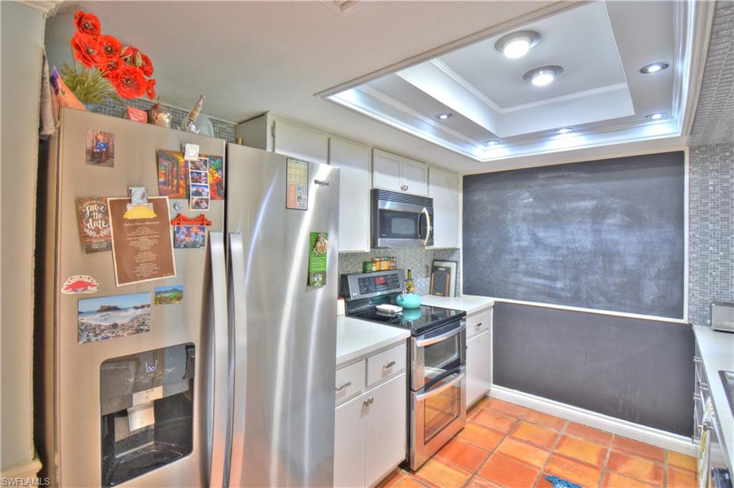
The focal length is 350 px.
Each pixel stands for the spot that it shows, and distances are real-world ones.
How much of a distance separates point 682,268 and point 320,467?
282 centimetres

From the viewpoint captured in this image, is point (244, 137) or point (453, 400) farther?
point (453, 400)

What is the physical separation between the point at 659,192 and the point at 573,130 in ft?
2.81

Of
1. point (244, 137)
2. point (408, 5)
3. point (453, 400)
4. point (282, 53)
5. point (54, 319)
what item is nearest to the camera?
point (54, 319)

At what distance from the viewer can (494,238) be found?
3.38 metres

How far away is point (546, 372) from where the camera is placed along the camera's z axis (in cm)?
308

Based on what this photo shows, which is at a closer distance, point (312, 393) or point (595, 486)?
point (312, 393)

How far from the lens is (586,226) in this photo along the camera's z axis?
9.52 ft

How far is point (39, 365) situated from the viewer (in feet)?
3.08

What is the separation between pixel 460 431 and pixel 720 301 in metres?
2.04

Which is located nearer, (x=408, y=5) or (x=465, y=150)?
(x=408, y=5)

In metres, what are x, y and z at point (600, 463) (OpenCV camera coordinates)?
(1.59, 1.50, 2.39)

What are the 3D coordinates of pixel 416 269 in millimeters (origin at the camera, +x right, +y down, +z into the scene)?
(478, 244, 3404)

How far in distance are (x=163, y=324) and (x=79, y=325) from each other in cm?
19

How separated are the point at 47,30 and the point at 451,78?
1.78 meters

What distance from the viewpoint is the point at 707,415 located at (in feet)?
5.08

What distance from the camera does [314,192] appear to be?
1.44 m

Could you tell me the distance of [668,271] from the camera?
2.60 m

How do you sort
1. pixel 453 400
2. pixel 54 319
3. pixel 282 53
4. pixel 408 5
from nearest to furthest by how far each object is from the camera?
pixel 54 319, pixel 408 5, pixel 282 53, pixel 453 400

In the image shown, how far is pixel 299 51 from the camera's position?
126cm

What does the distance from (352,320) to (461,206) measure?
1.83 meters

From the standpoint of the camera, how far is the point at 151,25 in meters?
1.11

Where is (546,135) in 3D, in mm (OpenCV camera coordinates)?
(1317, -794, 2564)
